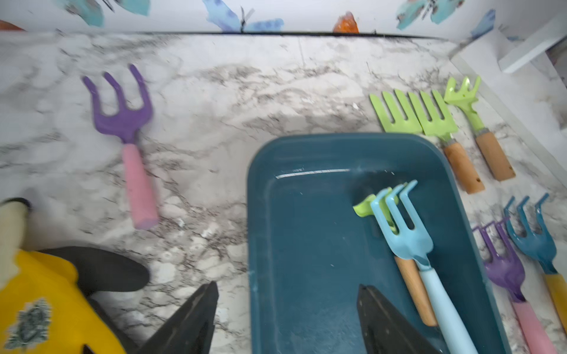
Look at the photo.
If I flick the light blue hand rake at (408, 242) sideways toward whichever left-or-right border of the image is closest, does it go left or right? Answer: right
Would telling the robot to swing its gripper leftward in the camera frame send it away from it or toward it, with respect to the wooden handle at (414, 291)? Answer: away from it
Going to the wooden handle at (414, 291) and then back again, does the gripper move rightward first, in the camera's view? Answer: yes
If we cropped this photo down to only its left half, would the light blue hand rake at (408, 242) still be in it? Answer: no
